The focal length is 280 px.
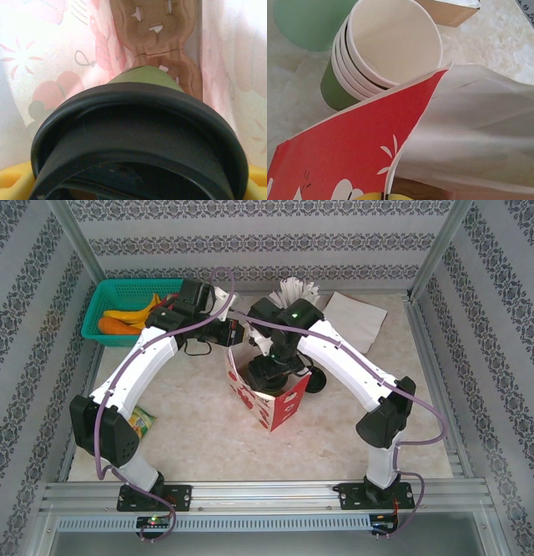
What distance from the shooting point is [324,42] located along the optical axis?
0.35 m

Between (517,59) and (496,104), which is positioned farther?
(517,59)

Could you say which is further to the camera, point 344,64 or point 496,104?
point 344,64

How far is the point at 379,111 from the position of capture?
0.12 metres

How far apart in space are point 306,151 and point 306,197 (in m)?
0.04

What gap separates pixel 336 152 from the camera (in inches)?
5.63

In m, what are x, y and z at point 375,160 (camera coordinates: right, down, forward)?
(-0.010, 0.025, 0.112)

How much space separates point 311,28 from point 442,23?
0.25 metres

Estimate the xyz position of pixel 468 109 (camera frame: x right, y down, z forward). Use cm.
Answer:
(3.5, 0.5, 14.6)

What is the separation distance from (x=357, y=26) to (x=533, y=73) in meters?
0.45

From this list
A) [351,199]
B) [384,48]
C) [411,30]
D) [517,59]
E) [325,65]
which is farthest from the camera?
[517,59]

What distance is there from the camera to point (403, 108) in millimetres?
112

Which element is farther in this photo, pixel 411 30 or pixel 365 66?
pixel 411 30

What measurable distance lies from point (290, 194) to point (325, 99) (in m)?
0.18

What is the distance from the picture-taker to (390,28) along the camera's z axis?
275 millimetres

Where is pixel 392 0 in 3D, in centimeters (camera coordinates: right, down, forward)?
(-0.7, -8.8, 24.9)

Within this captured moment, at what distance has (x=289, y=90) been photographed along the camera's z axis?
1.094 ft

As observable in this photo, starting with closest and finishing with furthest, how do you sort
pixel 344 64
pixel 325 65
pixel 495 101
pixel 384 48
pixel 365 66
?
pixel 495 101 < pixel 365 66 < pixel 344 64 < pixel 384 48 < pixel 325 65

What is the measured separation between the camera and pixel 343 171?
13.0 centimetres

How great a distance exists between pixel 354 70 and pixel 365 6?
0.186 feet

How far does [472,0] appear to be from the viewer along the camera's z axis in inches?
18.18

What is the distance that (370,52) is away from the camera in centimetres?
32.1

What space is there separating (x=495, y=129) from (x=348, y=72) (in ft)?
0.43
